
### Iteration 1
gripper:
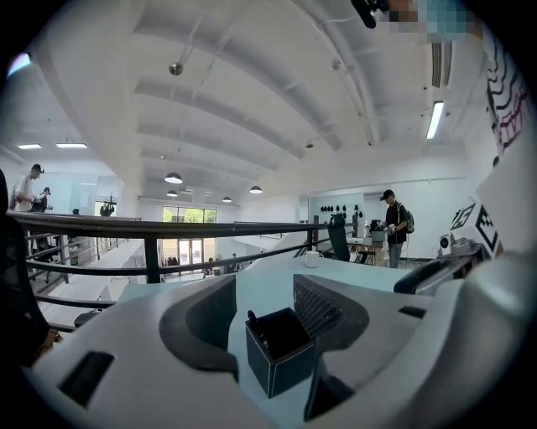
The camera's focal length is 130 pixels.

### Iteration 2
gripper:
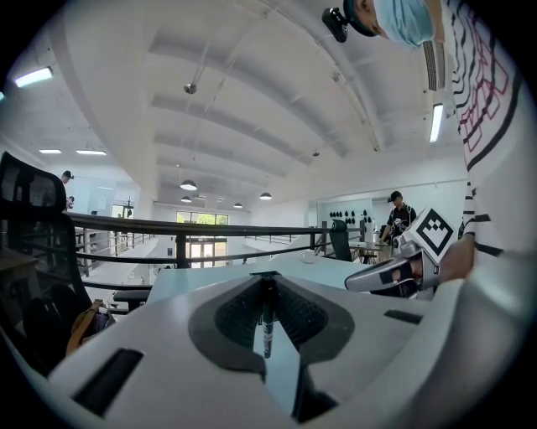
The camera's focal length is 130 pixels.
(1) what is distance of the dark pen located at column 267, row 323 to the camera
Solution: 0.10 m
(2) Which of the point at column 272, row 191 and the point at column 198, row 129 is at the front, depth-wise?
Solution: the point at column 198, row 129
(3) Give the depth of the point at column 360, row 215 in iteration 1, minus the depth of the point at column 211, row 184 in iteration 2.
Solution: -1.14 m
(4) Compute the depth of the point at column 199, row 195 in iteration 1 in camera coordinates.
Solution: 6.23 m
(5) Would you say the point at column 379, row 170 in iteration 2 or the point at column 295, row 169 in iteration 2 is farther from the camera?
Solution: the point at column 295, row 169 in iteration 2
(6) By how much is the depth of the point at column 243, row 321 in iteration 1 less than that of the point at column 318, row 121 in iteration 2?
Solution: 2.60 m
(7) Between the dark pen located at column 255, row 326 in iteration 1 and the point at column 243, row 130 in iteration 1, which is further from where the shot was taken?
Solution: the point at column 243, row 130 in iteration 1
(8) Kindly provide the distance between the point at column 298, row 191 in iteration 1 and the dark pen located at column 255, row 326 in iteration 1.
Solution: 5.79 m
